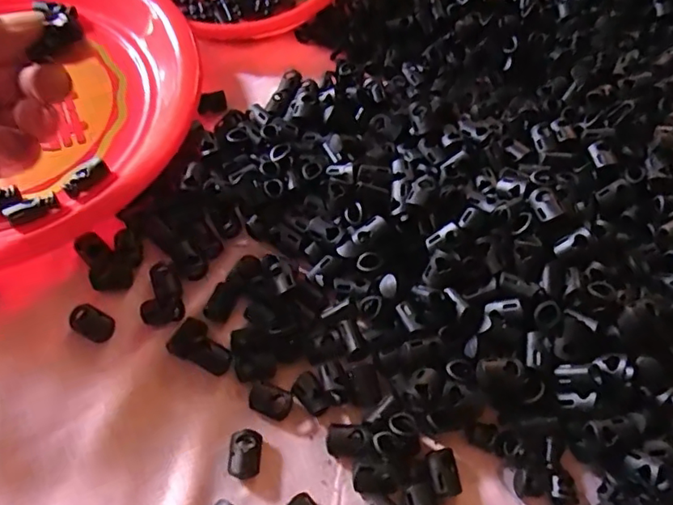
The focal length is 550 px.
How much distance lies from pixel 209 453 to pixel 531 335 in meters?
0.160

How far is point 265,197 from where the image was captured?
0.990 ft

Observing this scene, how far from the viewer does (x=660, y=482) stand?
9.29 inches

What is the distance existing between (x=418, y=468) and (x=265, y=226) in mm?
146

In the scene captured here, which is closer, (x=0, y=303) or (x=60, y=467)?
(x=60, y=467)

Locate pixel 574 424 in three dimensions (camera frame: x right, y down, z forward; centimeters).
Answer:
(11.0, 7.9, 25.5)

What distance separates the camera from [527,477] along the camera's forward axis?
9.88 inches

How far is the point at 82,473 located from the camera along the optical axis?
0.810 feet

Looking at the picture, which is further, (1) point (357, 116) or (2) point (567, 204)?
(1) point (357, 116)

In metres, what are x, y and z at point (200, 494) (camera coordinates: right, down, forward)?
(-0.060, 0.107, 0.244)

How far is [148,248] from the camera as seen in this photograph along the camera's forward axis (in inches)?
11.70

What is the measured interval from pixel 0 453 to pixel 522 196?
28.2 centimetres

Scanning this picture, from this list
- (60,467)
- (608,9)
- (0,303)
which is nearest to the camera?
(60,467)

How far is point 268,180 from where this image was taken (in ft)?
1.022

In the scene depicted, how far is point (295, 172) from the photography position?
31.7cm

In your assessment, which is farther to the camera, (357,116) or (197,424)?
(357,116)

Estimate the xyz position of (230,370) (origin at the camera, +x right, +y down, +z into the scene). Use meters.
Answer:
(-0.052, 0.058, 0.273)

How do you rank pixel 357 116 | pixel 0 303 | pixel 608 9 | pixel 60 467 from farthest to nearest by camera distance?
pixel 608 9 > pixel 357 116 > pixel 0 303 > pixel 60 467

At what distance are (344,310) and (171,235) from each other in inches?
4.08

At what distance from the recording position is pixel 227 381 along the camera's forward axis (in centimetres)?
27.2

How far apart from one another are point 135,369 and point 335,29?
0.265 metres

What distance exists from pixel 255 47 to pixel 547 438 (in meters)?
0.306

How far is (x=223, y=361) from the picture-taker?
273 millimetres
